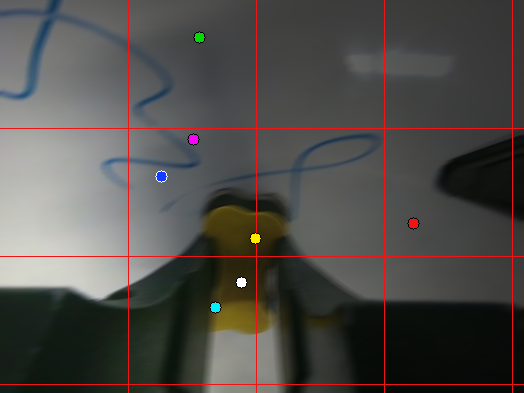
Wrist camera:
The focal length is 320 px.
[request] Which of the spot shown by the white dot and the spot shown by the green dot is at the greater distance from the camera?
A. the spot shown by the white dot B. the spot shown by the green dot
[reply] A.
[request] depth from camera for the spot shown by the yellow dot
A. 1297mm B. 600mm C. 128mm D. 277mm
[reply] C.
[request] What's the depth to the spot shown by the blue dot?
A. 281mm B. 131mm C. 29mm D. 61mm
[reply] B.
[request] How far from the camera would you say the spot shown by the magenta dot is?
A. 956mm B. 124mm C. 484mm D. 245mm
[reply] B.
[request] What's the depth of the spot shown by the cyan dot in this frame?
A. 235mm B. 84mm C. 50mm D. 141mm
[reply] D.
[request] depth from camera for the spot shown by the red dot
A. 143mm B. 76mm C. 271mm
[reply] A.
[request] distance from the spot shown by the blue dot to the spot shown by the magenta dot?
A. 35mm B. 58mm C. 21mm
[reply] C.
